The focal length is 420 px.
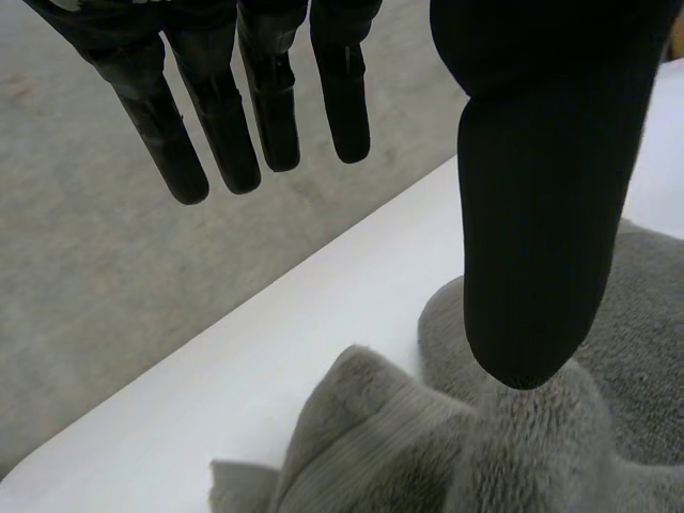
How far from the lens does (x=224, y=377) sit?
0.50 meters

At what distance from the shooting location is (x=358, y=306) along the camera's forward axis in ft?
1.65

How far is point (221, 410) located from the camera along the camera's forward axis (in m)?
0.44

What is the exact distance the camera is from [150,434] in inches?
18.41

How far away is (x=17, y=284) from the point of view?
0.56 meters

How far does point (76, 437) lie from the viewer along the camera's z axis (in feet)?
1.81

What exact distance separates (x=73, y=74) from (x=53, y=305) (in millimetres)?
316

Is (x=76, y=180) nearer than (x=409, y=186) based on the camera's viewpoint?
Yes

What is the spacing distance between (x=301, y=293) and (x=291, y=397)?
0.23 m

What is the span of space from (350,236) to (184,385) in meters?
0.35

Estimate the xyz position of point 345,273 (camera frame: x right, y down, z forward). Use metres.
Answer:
(0.004, 0.019, 0.606)

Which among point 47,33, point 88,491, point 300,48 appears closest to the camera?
point 88,491

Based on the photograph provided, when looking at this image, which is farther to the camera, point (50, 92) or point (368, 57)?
point (368, 57)

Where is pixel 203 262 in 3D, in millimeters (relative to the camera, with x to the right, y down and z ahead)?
(-221, 4, 665)

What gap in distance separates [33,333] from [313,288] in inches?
15.33

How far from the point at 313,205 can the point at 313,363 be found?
0.37 m

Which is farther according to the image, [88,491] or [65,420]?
[65,420]

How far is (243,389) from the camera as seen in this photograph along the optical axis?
460 mm

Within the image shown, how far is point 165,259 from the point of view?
63.9 cm

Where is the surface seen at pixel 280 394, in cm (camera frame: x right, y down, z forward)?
(-6.3, 13.5, 42.0)

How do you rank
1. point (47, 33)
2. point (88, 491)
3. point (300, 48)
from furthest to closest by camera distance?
point (300, 48)
point (47, 33)
point (88, 491)

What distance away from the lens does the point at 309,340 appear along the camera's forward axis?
0.49 metres

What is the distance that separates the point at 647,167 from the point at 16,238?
0.77 meters
